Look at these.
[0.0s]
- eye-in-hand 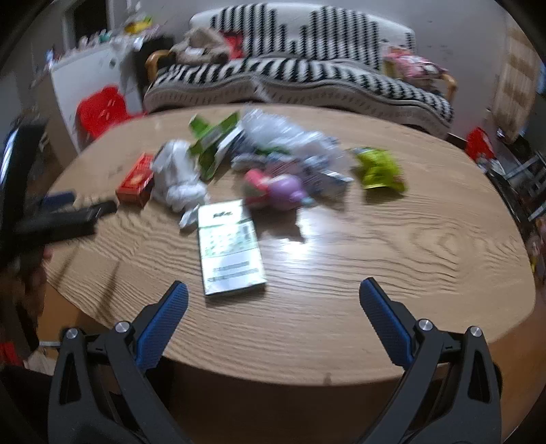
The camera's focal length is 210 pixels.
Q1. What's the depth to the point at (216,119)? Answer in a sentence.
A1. It's 42.3 cm away.

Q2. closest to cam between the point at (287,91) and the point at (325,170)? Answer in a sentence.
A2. I'd say the point at (325,170).

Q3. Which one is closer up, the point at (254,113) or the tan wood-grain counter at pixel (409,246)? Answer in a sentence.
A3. The tan wood-grain counter at pixel (409,246) is nearer the lens.

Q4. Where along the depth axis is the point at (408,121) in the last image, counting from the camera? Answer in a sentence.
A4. It's 75.4 cm away.

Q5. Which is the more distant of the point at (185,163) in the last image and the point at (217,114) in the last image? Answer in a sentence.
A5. The point at (217,114) in the last image is farther.

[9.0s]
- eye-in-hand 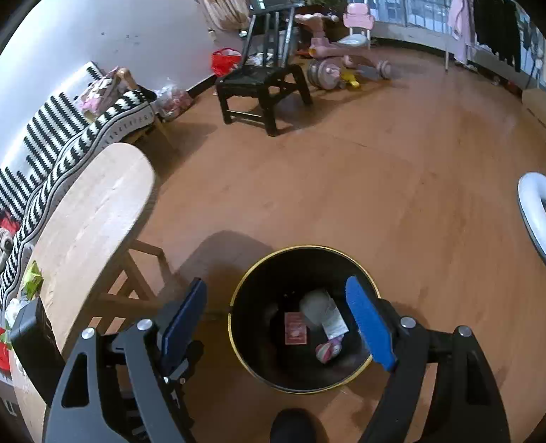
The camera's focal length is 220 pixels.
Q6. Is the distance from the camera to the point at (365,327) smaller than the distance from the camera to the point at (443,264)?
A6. yes

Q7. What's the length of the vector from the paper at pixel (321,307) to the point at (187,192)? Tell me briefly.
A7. Looks like 75.4 cm.

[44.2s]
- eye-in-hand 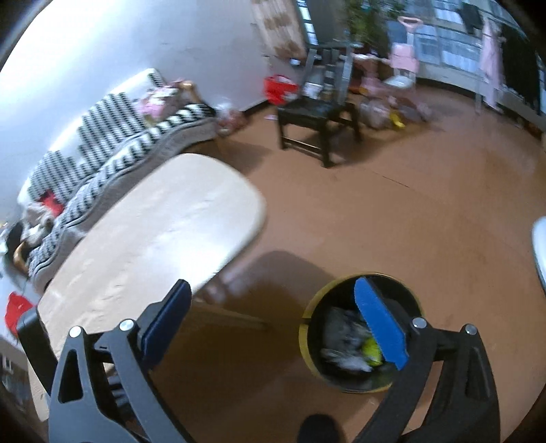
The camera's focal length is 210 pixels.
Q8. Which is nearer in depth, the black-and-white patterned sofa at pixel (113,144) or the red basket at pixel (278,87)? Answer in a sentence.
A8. The black-and-white patterned sofa is closer to the camera.

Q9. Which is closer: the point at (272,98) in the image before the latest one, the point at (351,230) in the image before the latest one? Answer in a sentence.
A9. The nearer one is the point at (351,230) in the image before the latest one.

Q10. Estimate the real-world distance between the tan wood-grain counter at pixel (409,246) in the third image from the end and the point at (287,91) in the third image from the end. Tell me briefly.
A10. Straight line: 82.7 cm.

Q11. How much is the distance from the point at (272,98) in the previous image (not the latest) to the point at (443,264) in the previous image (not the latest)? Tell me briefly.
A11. Approximately 94.9 cm.

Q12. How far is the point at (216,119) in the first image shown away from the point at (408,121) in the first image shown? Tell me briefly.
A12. Roughly 87.7 cm in a straight line.

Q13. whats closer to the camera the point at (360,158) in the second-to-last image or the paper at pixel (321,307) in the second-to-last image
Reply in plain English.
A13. The paper at pixel (321,307) in the second-to-last image, by the look of it.

